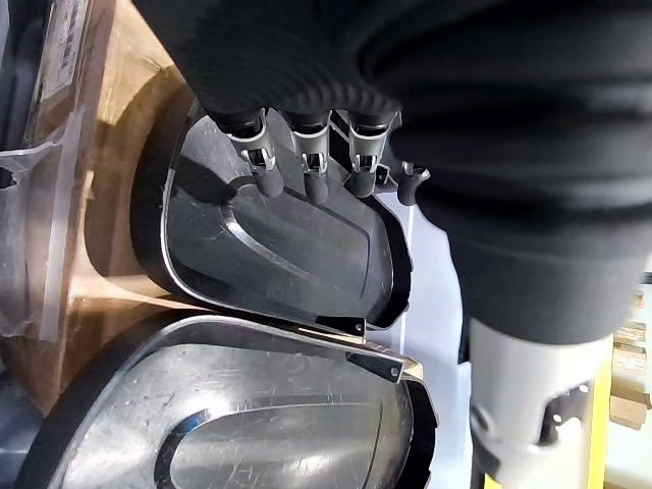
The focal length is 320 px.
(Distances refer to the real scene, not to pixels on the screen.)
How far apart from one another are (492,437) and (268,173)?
14.1 centimetres

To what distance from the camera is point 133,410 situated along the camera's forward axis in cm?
16.4

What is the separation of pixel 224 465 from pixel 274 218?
0.19 meters

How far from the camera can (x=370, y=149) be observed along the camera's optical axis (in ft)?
0.52

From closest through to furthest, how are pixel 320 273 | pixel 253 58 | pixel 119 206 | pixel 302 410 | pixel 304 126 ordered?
pixel 253 58, pixel 304 126, pixel 119 206, pixel 302 410, pixel 320 273

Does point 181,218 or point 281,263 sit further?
point 281,263

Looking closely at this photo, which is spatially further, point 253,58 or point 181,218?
point 181,218

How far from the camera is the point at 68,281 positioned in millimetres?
173

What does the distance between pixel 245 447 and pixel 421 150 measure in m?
0.23

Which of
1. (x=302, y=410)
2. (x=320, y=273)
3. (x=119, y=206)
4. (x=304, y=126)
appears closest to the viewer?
(x=304, y=126)

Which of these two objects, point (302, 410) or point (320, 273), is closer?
point (302, 410)

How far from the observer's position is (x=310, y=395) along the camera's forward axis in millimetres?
258

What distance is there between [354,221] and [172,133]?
0.26 meters

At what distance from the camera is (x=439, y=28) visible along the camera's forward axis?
1.84 inches

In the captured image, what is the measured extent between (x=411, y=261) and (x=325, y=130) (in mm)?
381

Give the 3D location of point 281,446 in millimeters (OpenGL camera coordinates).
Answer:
(-38, -138, -240)

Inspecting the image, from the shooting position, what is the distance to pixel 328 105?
0.08 meters

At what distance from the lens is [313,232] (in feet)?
1.08

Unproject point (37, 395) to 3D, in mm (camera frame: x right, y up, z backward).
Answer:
(-162, -73, -174)

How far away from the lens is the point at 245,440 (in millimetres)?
216

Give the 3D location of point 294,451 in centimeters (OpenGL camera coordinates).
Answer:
(-2.9, -14.8, -25.0)

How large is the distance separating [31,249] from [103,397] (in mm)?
138

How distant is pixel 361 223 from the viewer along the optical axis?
421 mm
